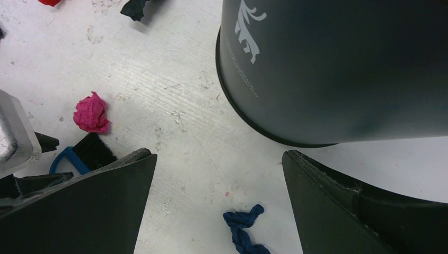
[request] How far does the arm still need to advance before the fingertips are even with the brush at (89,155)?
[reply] 6.6 centimeters
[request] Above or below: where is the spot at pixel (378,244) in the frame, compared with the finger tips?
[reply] below
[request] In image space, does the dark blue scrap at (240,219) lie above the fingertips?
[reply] nope
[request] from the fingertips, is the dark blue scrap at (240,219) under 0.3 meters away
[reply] yep
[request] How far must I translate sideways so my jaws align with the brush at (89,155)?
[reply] left 15.5 centimeters
